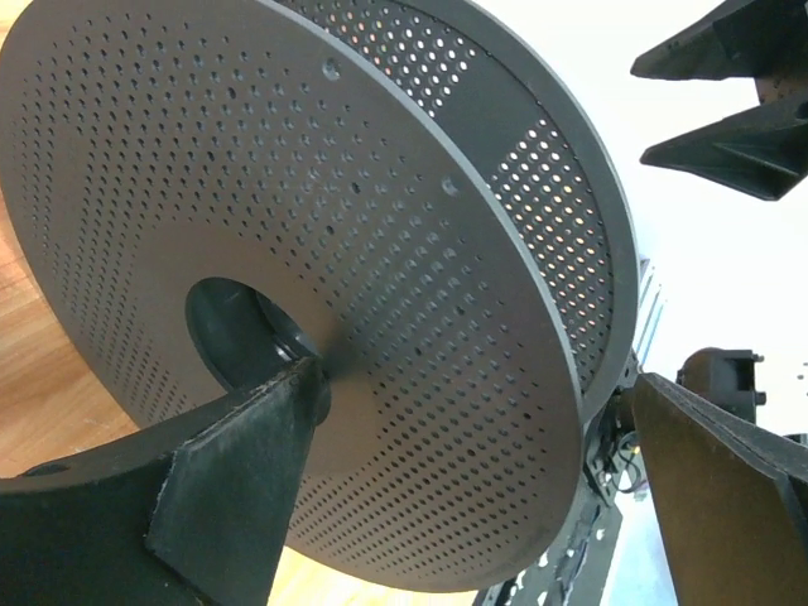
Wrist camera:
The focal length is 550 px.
If the dark grey perforated spool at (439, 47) and the perforated disc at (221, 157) swapped places, would the dark grey perforated spool end up farther left in the picture? Yes
Suppose the dark grey perforated spool was accidentally set down in the perforated disc's spot. To return it, should it go left or right in this view? Right
If this picture were rotated 90 degrees counterclockwise, which of the perforated disc or the dark grey perforated spool would be further left? The dark grey perforated spool
